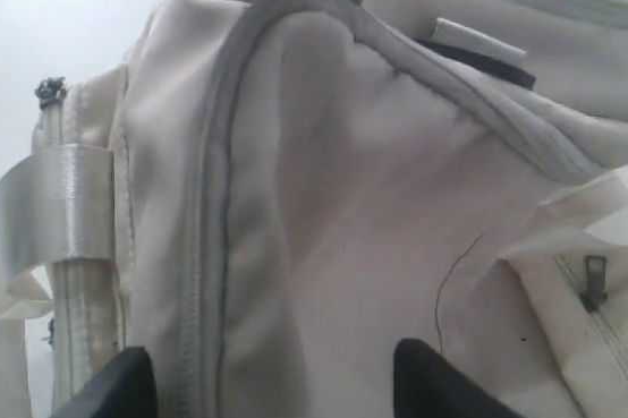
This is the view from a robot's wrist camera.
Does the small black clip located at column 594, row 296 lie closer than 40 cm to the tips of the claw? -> yes
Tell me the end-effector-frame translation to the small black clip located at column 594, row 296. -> right: 19.4 cm / down: 7.2 cm / forward: 19.4 cm
